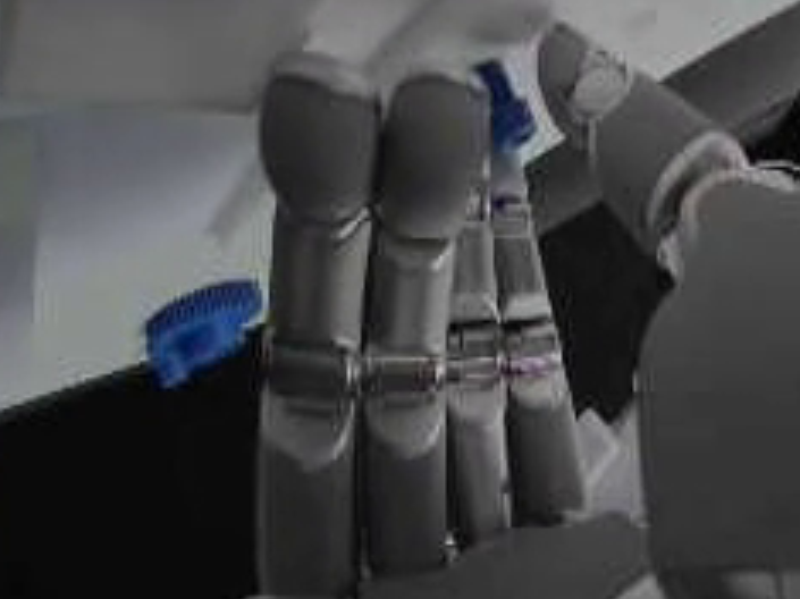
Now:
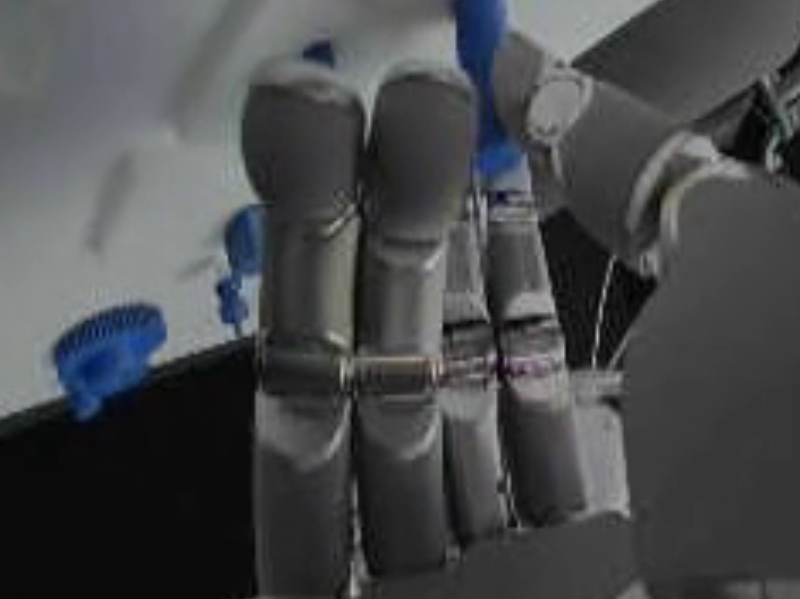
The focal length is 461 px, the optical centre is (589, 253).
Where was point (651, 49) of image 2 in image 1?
[742, 58]
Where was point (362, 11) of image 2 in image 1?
[535, 26]
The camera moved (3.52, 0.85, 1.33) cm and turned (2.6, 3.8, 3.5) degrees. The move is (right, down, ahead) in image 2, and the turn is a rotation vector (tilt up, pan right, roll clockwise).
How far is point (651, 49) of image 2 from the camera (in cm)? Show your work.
Match in image 1: (742, 58)
Lens distortion: too large to triangulate
Depth: about 27.7 cm
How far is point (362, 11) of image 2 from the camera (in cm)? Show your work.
Match in image 1: (535, 26)
Lens distortion: too large to triangulate
Depth: about 10.9 cm
